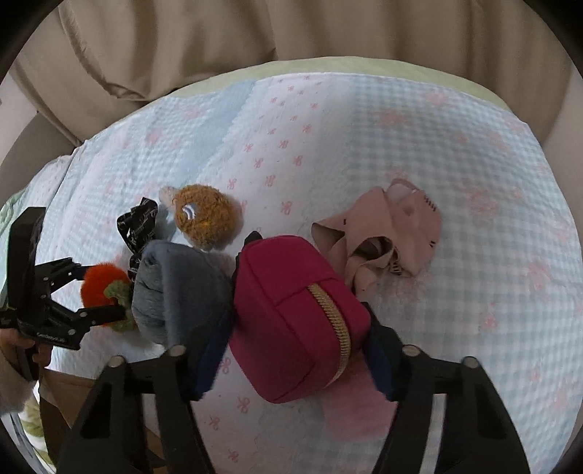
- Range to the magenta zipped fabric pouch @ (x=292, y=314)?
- approximately 89 mm
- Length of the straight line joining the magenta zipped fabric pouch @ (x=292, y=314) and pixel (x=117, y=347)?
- approximately 249 mm
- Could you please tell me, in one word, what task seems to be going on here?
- Grasping
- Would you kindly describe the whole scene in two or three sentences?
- A table covered with a pale patterned cloth holds a group of soft fabric items in brown, grey, orange and deep pink. Dark gripper fingers reach in from the bottom edge, and a hand with another black device is visible at the left. Beige curtains hang in the background.
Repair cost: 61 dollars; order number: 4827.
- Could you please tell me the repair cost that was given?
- 61 dollars
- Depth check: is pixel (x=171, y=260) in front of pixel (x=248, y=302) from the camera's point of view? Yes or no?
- no
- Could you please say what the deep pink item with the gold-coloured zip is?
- A fabric pouch
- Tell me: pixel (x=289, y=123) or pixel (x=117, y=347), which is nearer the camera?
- pixel (x=117, y=347)
